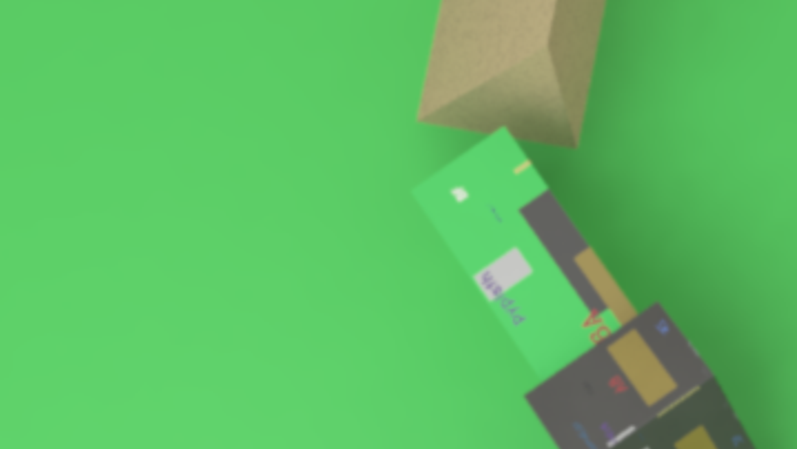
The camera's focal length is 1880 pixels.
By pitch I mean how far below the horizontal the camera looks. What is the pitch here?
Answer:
~77 deg.
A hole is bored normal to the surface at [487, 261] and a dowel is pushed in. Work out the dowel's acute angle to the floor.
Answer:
~90 deg.
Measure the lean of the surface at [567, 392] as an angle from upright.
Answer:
~62 deg.
